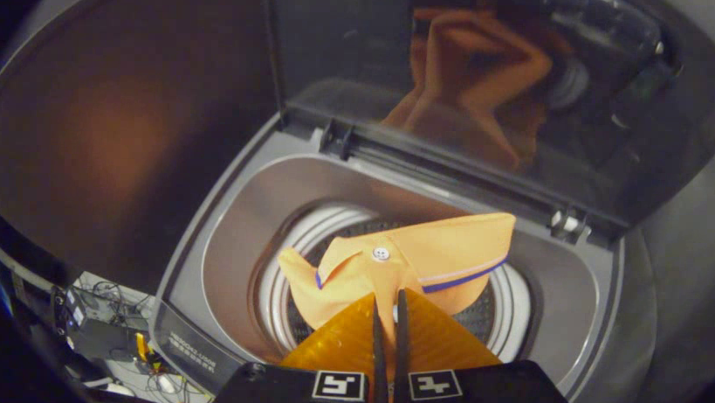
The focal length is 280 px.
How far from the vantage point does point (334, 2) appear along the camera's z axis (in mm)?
147

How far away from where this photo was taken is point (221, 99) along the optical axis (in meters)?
0.254

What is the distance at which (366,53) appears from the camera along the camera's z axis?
0.175 m

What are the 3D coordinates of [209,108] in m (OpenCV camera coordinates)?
(-0.157, -0.105, 0.247)

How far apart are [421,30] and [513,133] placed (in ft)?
0.347

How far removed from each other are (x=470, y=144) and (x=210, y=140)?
0.833ft

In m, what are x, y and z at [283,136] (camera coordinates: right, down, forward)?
(-0.072, -0.069, 0.256)

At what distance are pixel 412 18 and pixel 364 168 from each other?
0.425 ft

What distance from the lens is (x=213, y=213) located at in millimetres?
237

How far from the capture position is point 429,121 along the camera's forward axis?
0.661 feet

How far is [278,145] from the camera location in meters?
0.252

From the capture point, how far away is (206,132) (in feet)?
0.839

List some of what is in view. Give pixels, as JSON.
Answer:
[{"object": "pale floor", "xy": [124, 371]}, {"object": "grey top-loading washing machine", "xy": [229, 250]}, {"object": "orange garment", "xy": [429, 263]}]

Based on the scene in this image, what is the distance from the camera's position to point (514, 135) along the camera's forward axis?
0.572ft

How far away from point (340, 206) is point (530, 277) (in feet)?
0.648

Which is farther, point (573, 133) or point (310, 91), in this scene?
point (310, 91)

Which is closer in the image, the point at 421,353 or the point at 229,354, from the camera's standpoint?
the point at 421,353

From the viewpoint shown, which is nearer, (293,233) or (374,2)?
(374,2)
